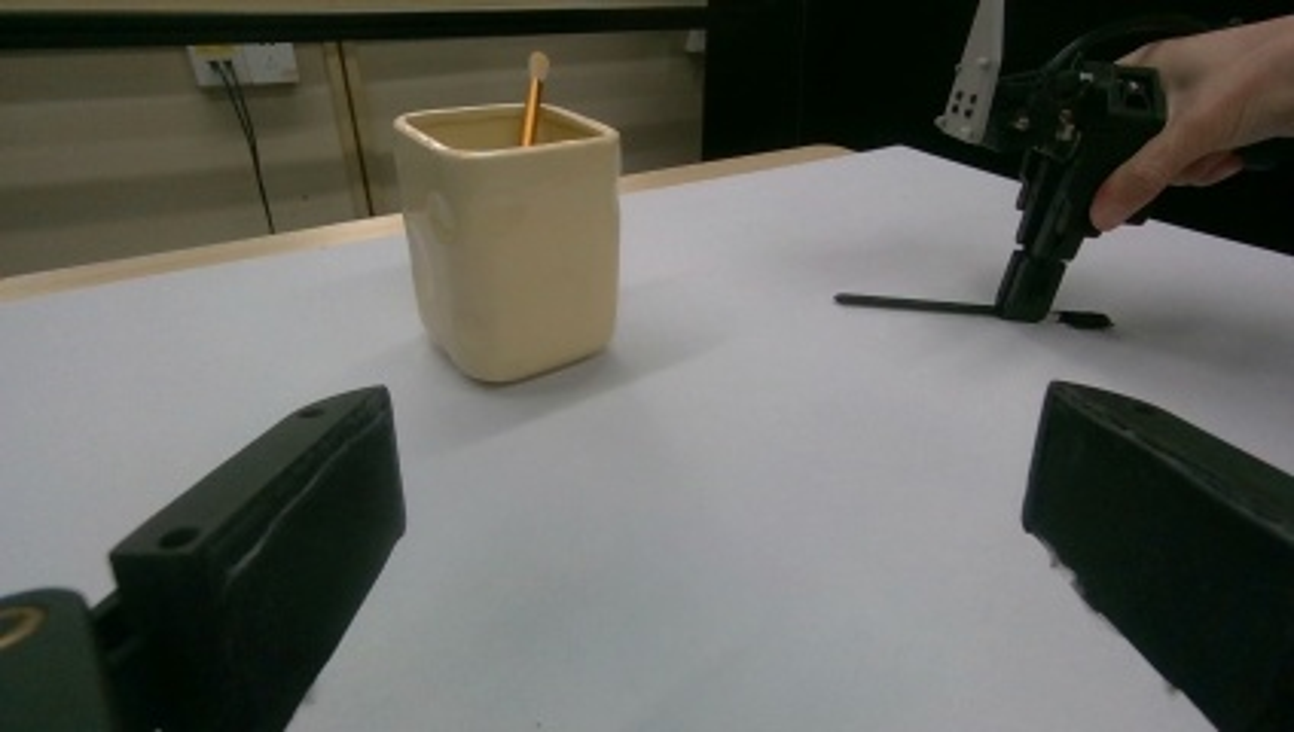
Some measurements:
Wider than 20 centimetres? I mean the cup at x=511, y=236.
no
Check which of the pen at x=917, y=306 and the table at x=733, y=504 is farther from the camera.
The pen is farther.
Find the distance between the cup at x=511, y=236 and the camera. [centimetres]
The cup at x=511, y=236 sits about 26.9 centimetres away.
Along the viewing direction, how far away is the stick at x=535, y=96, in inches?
Looks like 12.7 inches.
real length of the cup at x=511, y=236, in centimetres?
Looks like 13.7 centimetres.
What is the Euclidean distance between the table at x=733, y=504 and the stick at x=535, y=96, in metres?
Just about 0.216 metres.
